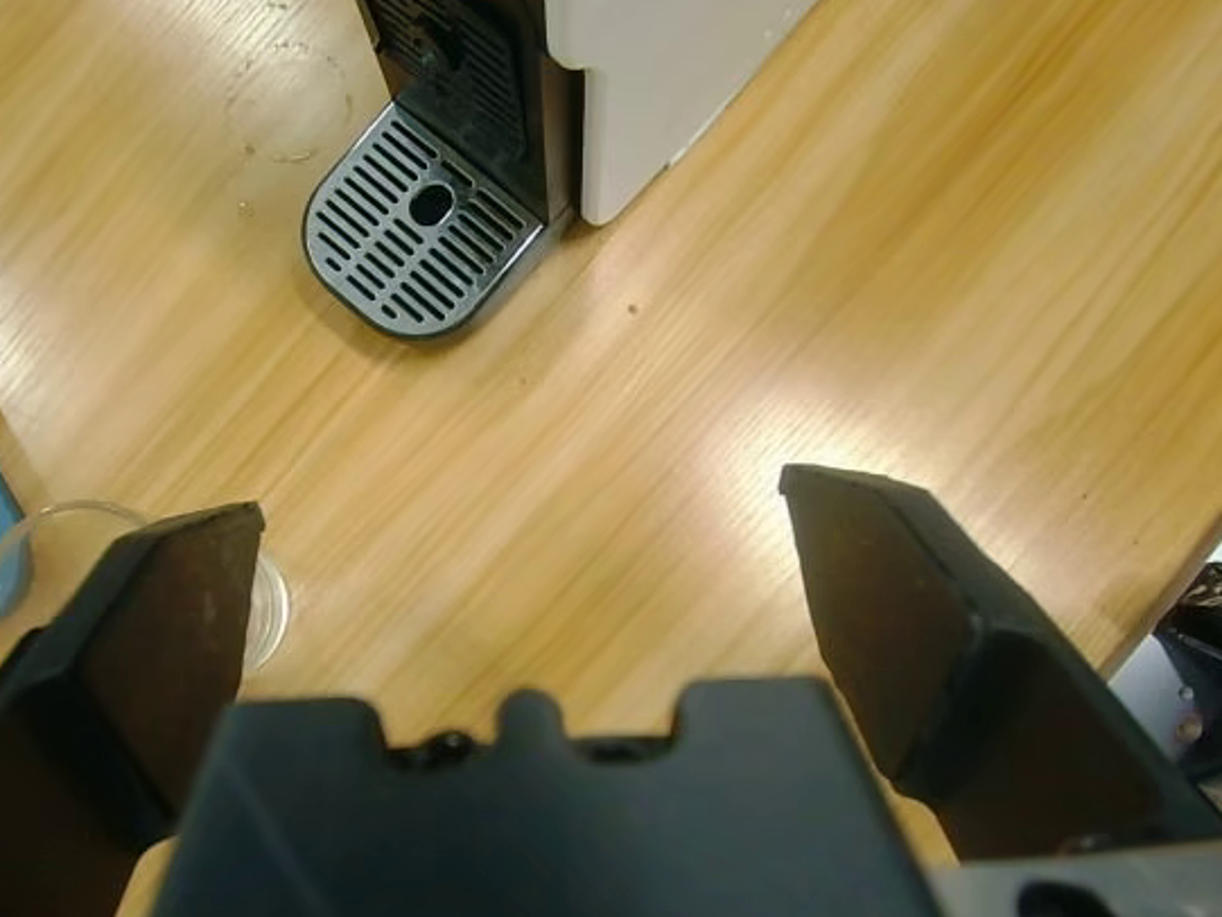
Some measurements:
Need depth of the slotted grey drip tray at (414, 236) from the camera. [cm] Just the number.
27.1
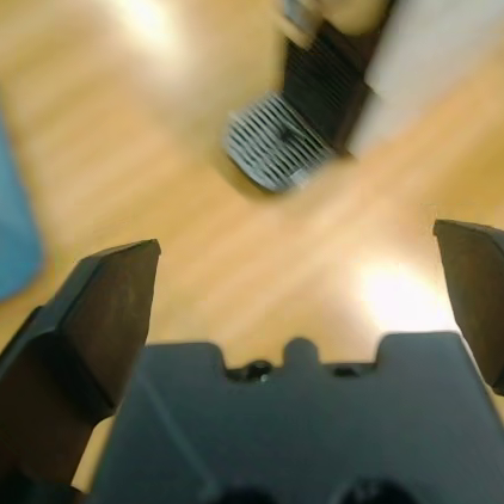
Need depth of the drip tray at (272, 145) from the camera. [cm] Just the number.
31.1
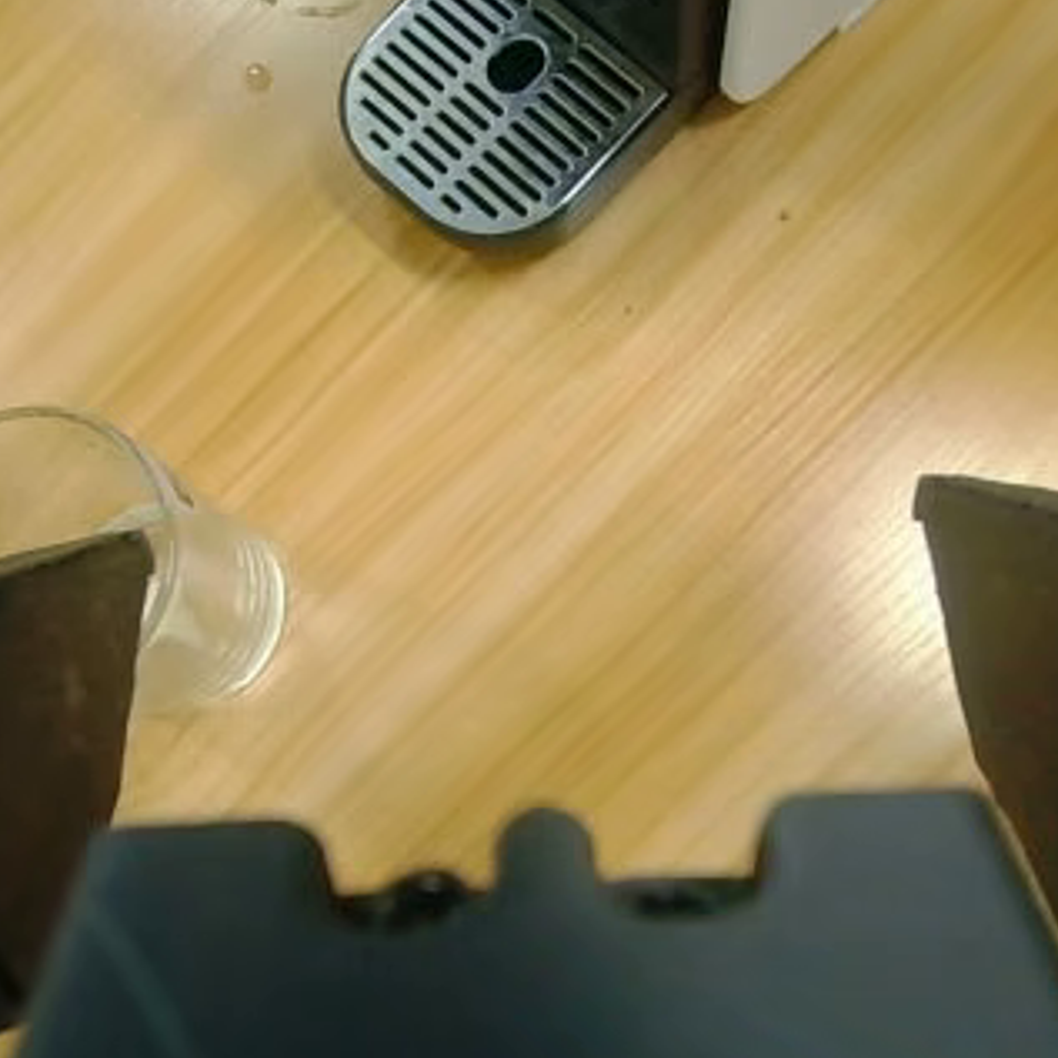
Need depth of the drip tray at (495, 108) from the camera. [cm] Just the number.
29.5
